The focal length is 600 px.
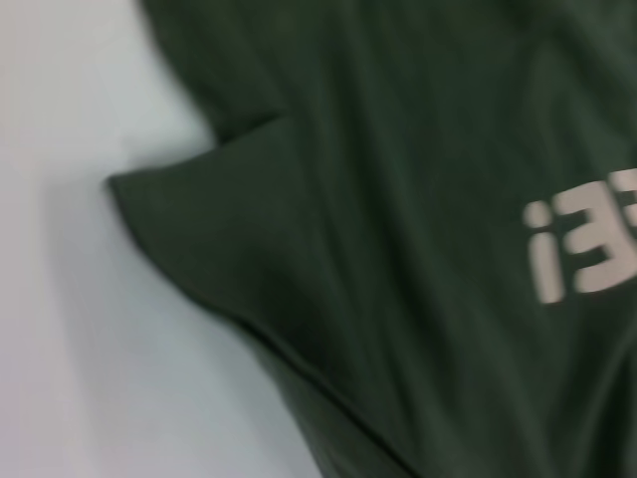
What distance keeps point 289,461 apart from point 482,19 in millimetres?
240

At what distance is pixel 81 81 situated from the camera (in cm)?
24.7

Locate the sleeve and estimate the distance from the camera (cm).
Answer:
(230, 240), 25.8 cm

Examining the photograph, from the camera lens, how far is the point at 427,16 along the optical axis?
309 millimetres

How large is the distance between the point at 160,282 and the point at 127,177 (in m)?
0.044

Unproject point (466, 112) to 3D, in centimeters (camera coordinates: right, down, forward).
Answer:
(7.9, -6.7, 31.1)

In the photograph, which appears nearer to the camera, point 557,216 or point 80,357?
point 80,357

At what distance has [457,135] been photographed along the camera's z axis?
30.8 cm

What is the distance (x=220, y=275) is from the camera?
0.256 metres

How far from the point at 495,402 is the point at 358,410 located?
0.065 m

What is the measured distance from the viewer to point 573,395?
0.299 m

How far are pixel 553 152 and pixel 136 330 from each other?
229mm

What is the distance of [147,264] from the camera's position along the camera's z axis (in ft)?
0.805

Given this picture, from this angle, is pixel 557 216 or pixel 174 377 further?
pixel 557 216

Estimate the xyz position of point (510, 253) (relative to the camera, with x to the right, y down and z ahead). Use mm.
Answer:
(98, 5, 303)

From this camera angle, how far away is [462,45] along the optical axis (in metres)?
0.314

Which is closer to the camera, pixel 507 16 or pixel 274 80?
pixel 274 80

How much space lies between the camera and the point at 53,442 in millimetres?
225
